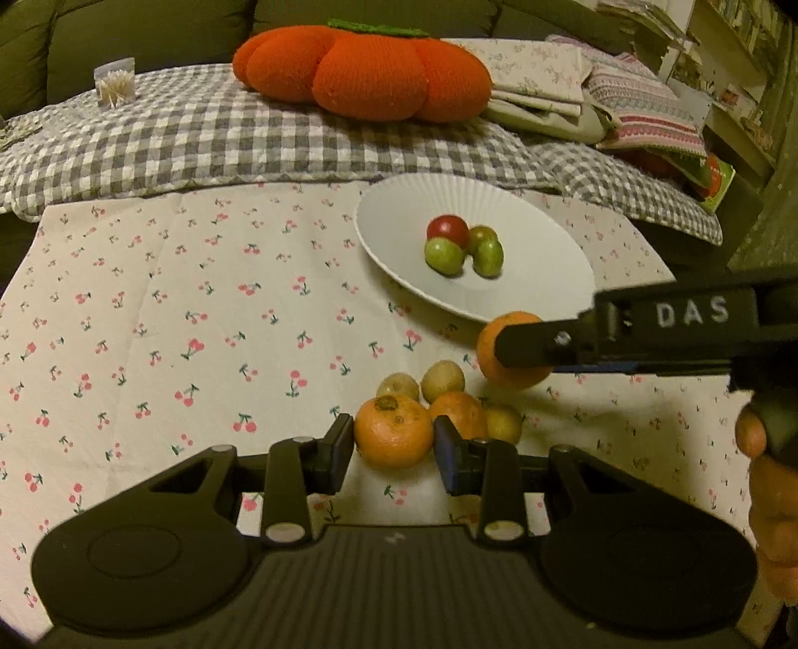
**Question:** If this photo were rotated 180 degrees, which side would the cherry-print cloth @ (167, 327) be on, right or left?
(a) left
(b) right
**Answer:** b

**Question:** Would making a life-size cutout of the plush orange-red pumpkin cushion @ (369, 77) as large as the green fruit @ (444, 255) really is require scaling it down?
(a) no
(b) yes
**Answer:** b

